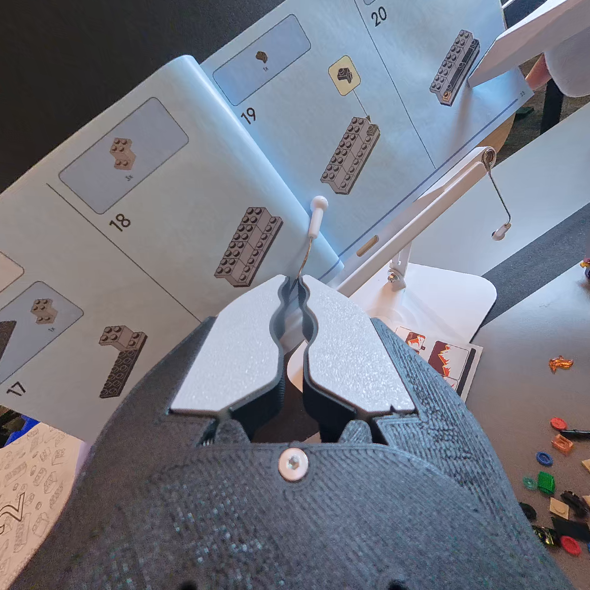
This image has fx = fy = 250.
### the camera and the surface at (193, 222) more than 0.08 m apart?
Yes

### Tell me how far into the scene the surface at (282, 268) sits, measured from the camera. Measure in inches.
5.4

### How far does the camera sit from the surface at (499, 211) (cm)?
33.1

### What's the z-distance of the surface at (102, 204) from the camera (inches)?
4.3

